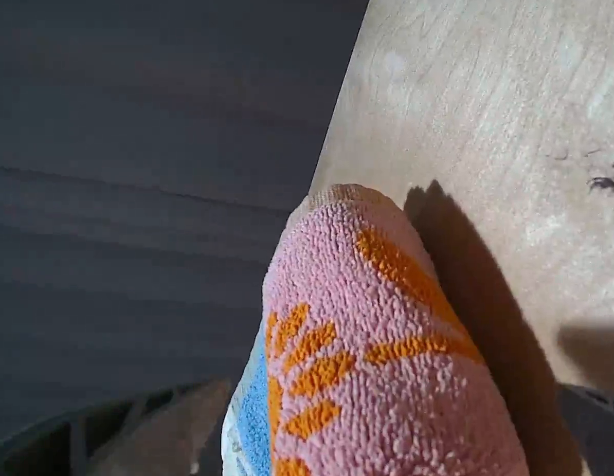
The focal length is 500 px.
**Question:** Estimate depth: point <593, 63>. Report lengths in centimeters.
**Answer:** Approx. 13.7cm.

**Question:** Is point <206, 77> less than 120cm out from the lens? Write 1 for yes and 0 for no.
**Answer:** 1

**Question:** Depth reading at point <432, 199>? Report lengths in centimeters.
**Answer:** Approx. 22.8cm.

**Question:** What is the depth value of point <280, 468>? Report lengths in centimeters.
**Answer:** Approx. 14.4cm.

